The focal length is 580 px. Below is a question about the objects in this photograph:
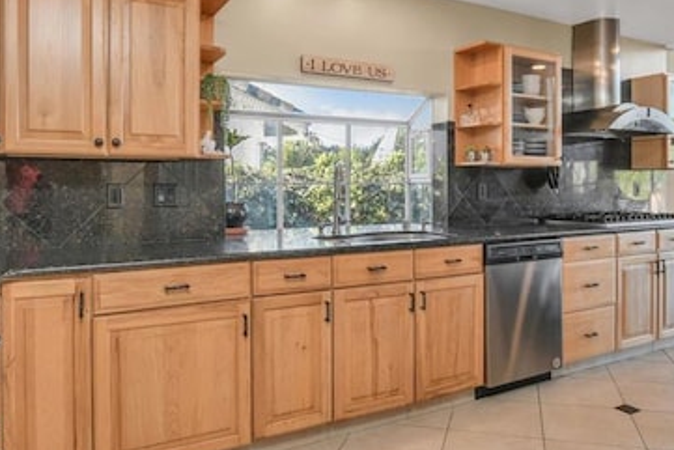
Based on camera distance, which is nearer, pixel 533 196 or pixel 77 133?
pixel 77 133

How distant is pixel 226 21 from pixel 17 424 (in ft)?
6.66

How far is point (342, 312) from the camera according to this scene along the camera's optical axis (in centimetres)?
274

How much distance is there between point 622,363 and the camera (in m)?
3.85

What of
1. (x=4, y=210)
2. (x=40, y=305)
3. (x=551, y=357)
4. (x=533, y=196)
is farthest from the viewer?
(x=533, y=196)

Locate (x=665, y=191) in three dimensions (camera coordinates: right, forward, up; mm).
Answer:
(2935, 4995, 299)

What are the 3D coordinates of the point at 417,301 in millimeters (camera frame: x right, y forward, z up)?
(408, 2930, -378)

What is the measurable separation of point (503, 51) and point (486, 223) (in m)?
1.15

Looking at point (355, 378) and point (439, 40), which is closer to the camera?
point (355, 378)

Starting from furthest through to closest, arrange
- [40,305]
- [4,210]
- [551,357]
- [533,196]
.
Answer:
[533,196] → [551,357] → [4,210] → [40,305]

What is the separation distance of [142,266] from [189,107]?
2.52 feet

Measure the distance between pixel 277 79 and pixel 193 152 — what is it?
0.78 metres

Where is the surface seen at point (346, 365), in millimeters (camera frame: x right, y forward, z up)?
(52, 2772, -644)

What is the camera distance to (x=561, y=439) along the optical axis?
2.76 m

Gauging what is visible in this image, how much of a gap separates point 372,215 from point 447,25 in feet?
4.49

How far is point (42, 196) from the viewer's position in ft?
8.87

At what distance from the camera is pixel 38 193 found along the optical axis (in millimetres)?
2695

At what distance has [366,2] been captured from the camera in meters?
3.45

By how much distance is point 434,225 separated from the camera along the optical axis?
382 centimetres

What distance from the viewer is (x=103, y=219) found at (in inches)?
111

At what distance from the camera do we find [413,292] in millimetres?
2918

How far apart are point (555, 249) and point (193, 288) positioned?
6.85 ft
